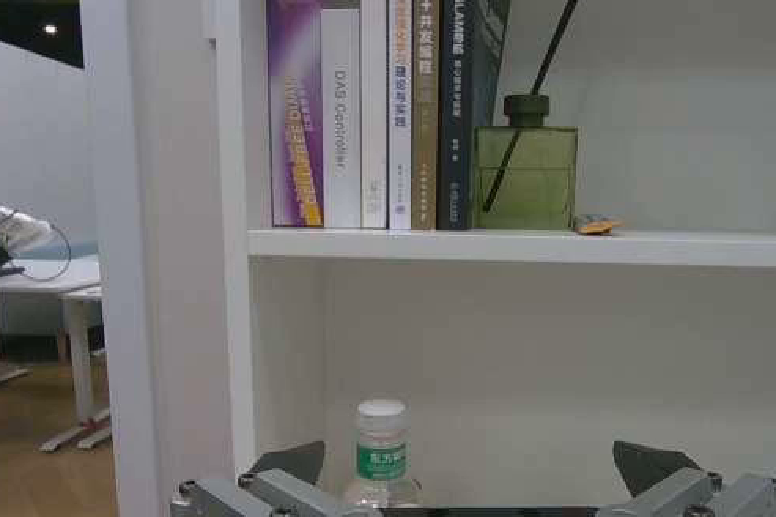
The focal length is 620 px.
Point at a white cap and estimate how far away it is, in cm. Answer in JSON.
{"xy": [381, 420], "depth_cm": 49.7}
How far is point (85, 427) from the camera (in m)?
2.908
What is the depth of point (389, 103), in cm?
48.5
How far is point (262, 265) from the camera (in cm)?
49.2
